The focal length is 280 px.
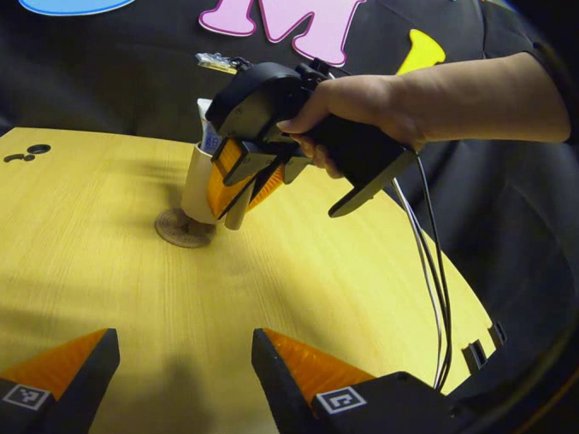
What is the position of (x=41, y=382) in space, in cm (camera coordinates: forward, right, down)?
(5.3, -8.6, 7.8)

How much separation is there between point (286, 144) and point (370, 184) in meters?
0.104

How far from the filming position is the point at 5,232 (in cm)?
19.8

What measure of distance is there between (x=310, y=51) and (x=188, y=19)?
271mm

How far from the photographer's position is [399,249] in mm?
577

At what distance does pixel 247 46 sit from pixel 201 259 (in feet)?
1.566

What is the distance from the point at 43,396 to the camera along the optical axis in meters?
0.042

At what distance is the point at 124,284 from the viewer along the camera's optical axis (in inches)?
9.65

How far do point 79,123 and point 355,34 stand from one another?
693mm

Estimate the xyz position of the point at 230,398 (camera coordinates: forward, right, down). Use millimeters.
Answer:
(200, -36, 192)

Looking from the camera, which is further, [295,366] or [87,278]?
[87,278]

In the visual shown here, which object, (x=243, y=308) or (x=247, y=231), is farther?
(x=247, y=231)

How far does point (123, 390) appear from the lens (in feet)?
0.513

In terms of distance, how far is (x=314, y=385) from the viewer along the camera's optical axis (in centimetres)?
9.6

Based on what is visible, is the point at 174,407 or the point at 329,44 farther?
the point at 329,44

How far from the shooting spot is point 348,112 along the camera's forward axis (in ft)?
0.642

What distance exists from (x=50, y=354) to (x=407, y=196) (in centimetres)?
107.6

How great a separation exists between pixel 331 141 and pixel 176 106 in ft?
1.433

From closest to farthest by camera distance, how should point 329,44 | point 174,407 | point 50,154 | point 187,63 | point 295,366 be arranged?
point 295,366
point 174,407
point 50,154
point 187,63
point 329,44

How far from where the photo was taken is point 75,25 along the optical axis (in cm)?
27.0

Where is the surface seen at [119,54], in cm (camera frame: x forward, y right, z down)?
(36.5, -29.1, -37.0)

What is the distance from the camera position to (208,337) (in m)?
0.245

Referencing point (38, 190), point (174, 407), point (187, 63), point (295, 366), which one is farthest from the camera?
point (187, 63)
